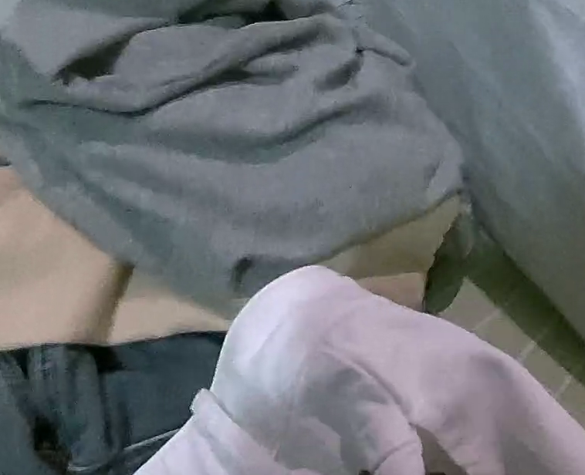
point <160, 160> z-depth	27cm
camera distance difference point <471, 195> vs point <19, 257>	19cm
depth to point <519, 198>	39cm
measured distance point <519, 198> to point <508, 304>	9cm
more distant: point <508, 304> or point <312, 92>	Point <508, 304>
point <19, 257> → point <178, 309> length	8cm
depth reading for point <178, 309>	27cm
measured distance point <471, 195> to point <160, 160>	26cm
